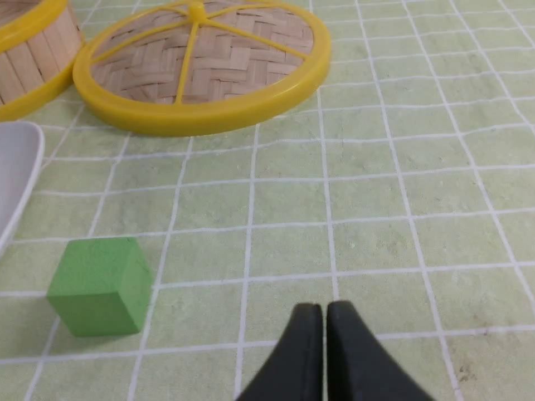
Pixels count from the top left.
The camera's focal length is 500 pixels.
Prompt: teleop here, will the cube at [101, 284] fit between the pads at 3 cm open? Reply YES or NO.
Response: NO.

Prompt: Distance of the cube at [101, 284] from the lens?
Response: 23.3 cm.

